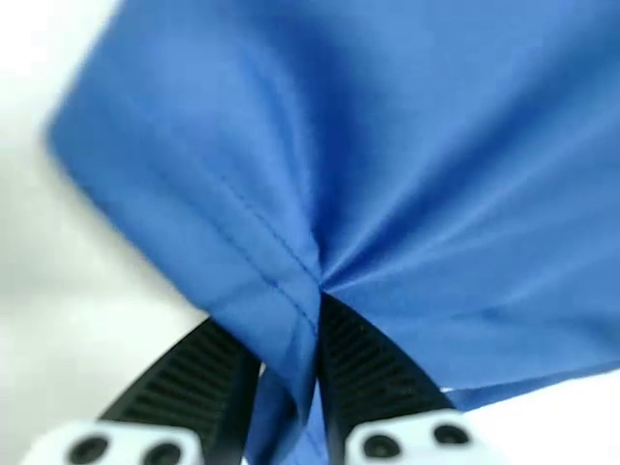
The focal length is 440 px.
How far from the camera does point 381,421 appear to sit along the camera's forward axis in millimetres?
80

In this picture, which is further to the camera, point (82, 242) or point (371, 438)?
point (82, 242)

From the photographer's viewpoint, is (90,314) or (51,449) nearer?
(51,449)

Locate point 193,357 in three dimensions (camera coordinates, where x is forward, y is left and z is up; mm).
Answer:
(95, 25, -27)

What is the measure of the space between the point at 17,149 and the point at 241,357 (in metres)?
0.07

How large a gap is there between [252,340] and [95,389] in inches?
2.59

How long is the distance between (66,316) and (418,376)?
96 millimetres

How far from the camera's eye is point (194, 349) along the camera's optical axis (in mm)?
98

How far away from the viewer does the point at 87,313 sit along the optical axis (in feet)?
0.40

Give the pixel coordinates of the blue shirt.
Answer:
(407, 145)

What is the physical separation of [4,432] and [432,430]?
0.14m

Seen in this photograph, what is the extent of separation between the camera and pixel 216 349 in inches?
3.92

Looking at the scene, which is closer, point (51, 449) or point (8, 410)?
point (51, 449)

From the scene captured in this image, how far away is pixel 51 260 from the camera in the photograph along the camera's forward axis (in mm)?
112

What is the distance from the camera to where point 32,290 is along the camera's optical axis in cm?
11.6

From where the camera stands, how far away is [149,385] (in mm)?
86

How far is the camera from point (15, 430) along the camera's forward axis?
0.14 m

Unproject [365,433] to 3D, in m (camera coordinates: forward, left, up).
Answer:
(0.073, -0.009, -0.033)
